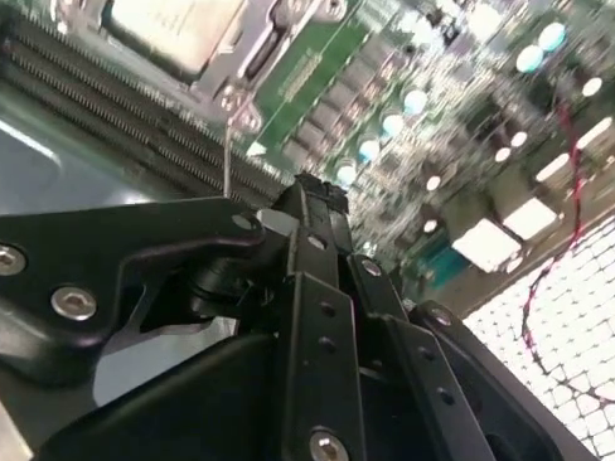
Input: What depth would a depth sensor at the camera report for the board at 383,47 in inches?
Output: Around 7.1 inches
Input: Which of these is closer to the viewer: point 71,229 or the raised lever at 227,151?
Output: Point 71,229
Input: What's the camera depth reading for the cover at 256,52 in inches?
Output: Around 7.3 inches
Input: Tell me the distance from the camera to point 4,82. Report lengths in inches.
Output: Around 8.0 inches
